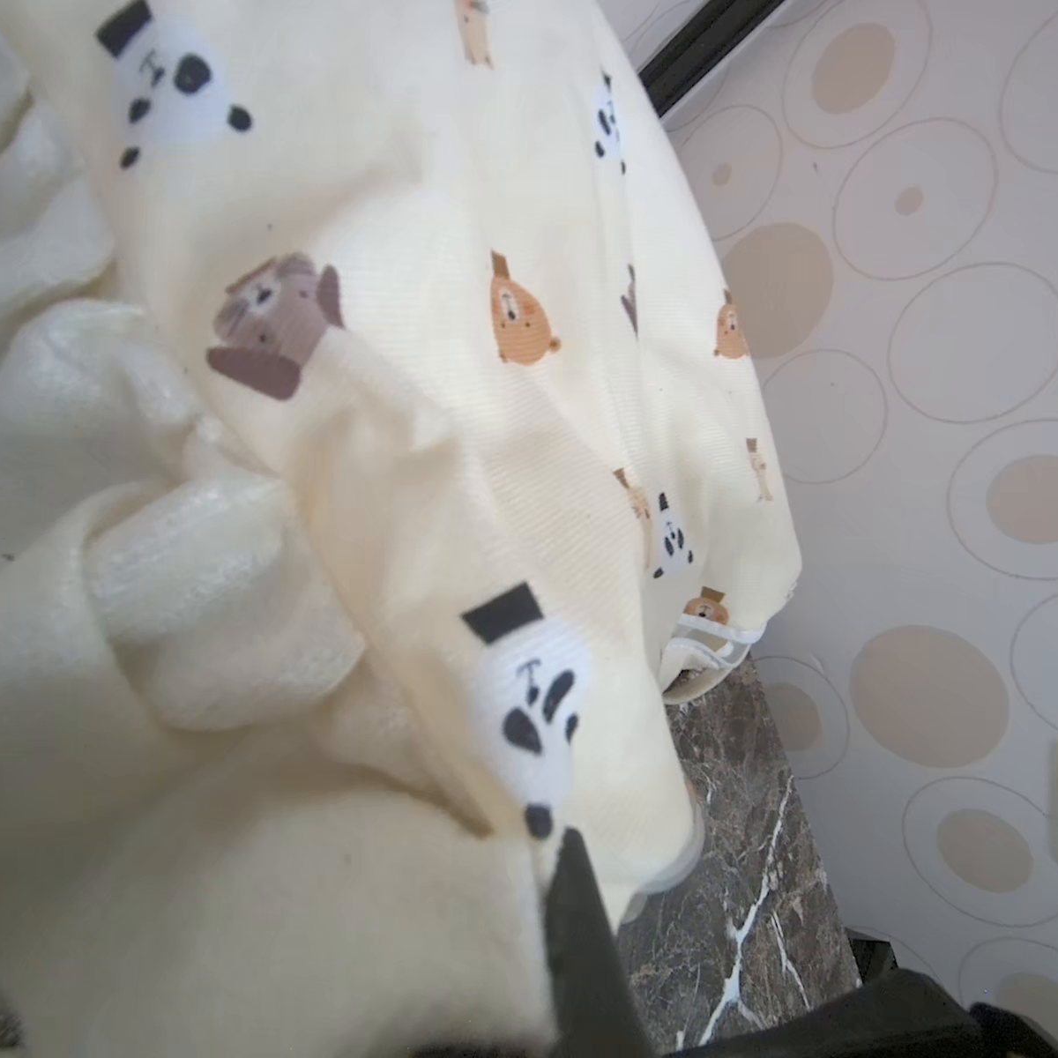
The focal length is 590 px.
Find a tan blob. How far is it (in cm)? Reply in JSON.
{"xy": [931, 699], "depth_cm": 46.6}
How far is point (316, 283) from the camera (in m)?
0.114
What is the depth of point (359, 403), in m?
0.109
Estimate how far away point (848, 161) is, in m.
0.470
